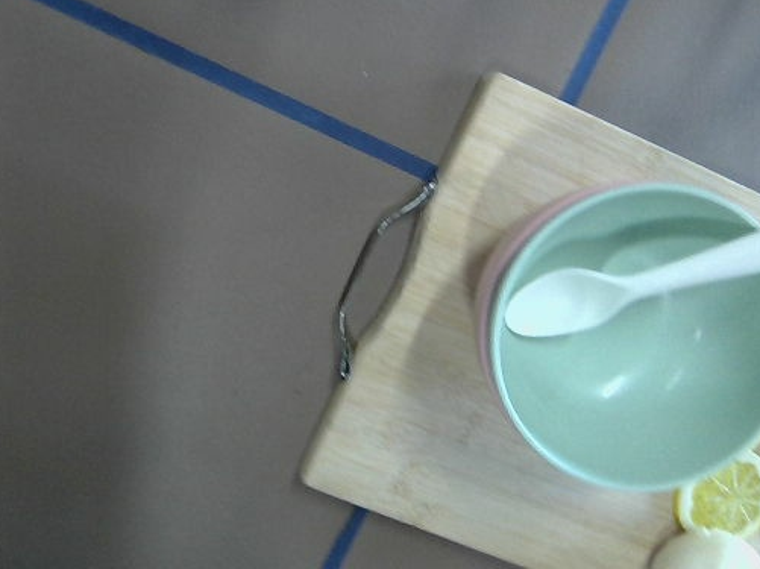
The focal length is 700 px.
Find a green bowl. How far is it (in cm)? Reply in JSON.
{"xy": [646, 401], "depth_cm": 34.1}
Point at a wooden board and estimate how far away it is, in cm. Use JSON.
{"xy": [417, 446], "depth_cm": 37.3}
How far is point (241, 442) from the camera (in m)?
0.38
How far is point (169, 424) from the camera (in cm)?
37.1
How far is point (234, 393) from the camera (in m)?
0.37
